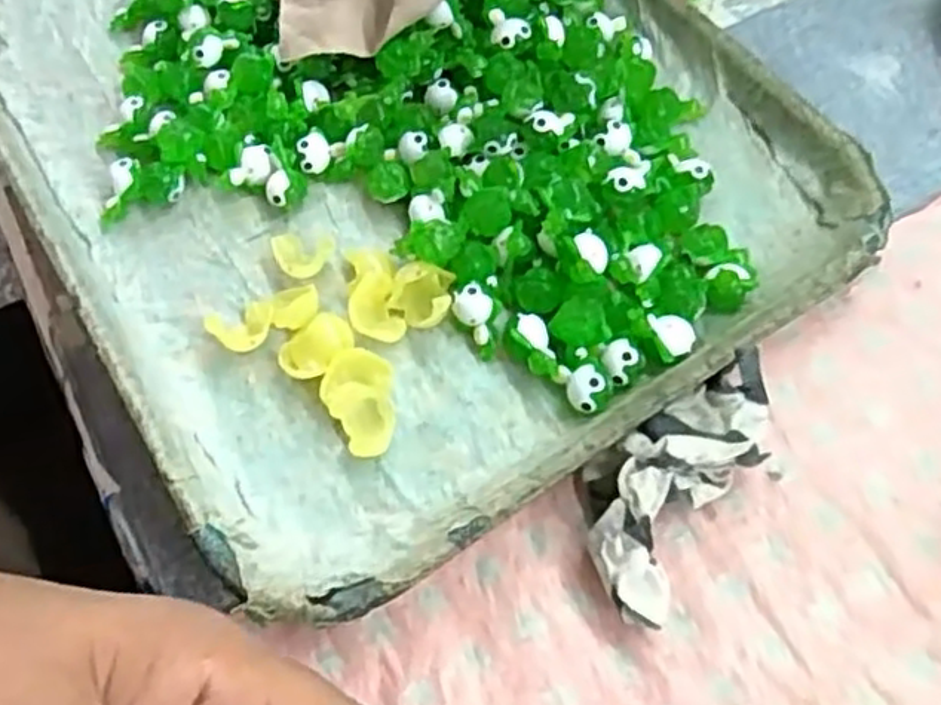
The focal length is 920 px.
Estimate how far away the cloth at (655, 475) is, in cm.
28.1
